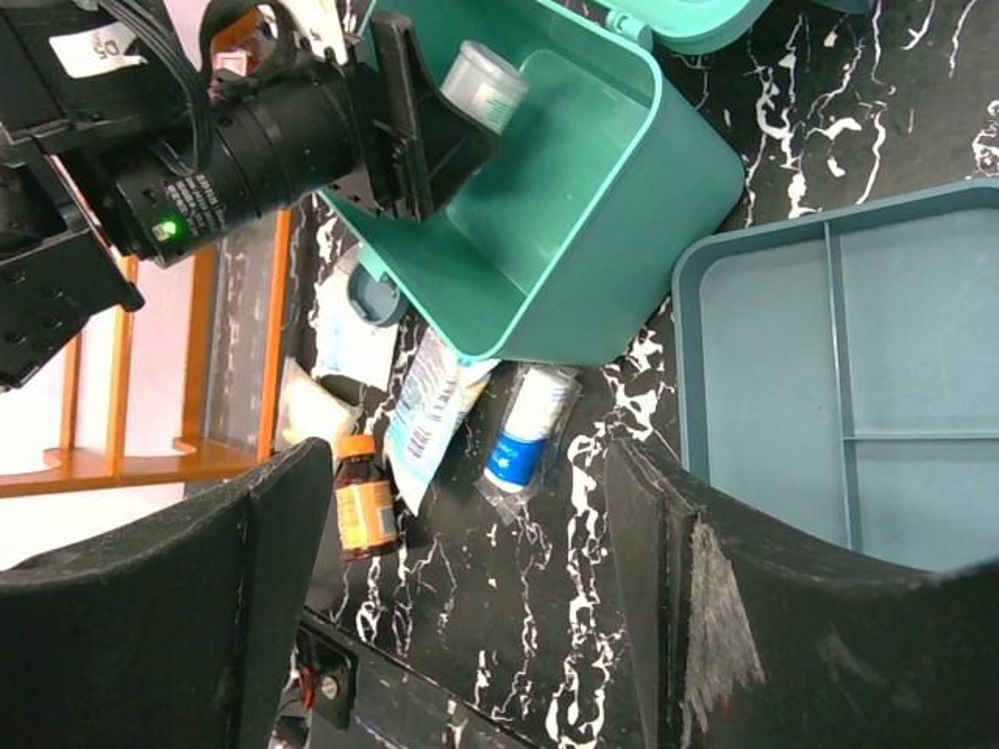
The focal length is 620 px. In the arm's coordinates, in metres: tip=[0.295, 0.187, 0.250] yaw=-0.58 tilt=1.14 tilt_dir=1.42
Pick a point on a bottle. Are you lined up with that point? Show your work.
Bottle: at (366, 515)
Going straight down, the gripper lands at: (768, 442)
Offset right in the picture ≈ -0.295 m
Offset up in the picture ≈ -0.059 m
Picture right, in the arm's axes = (cos(yaw), sin(yaw)) = (cos(-0.58), sin(-0.58)) = (0.836, -0.548)
Picture up, in the arm's axes = (-sin(yaw), cos(yaw)) = (0.548, 0.836)
Move = offset right * picture right + offset up * picture up = -0.295 * (0.836, -0.548) + (-0.059) * (0.548, 0.836) = (-0.279, 0.112) m
Goal = tip + move = (0.295, 0.187) + (-0.279, 0.112) = (0.016, 0.299) m
Distance to move = sqrt((-0.279)^2 + 0.112^2) = 0.301 m
Lined up (within 0.02 m)? 0.301 >= 0.02, so no
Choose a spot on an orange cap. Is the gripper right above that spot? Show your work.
Orange cap: at (355, 445)
Going straight down, the gripper lands at: (768, 442)
Offset right in the picture ≈ -0.314 m
Offset up in the picture ≈ -0.005 m
Picture right, in the arm's axes = (cos(yaw), sin(yaw)) = (cos(-0.58), sin(-0.58)) = (0.836, -0.548)
Picture up, in the arm's axes = (-sin(yaw), cos(yaw)) = (0.548, 0.836)
Move = offset right * picture right + offset up * picture up = -0.314 * (0.836, -0.548) + (-0.005) * (0.548, 0.836) = (-0.265, 0.168) m
Goal = tip + move = (0.295, 0.187) + (-0.265, 0.168) = (0.030, 0.355) m
Distance to move = sqrt((-0.265)^2 + 0.168^2) = 0.314 m
Lined up (within 0.02 m)? 0.314 >= 0.02, so no
